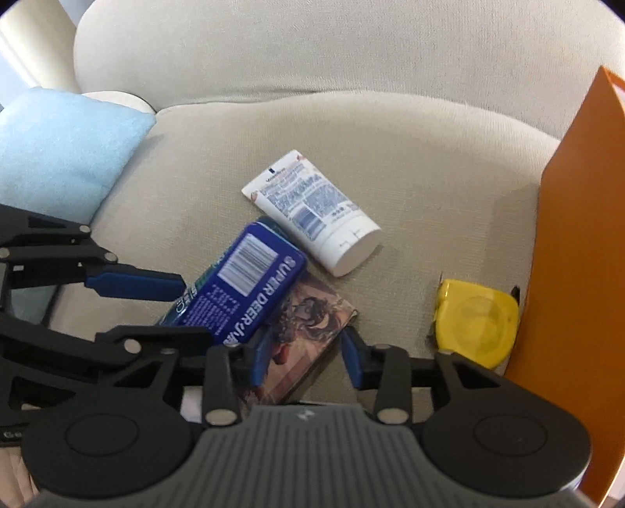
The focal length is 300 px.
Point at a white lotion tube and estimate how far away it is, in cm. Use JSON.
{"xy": [316, 211], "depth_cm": 18.1}
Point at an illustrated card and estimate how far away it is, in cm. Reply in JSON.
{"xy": [309, 317], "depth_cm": 14.7}
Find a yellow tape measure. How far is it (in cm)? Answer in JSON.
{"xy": [477, 324], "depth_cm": 13.6}
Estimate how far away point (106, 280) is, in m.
0.11
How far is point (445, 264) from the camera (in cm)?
17.8
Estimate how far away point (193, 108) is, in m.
0.34
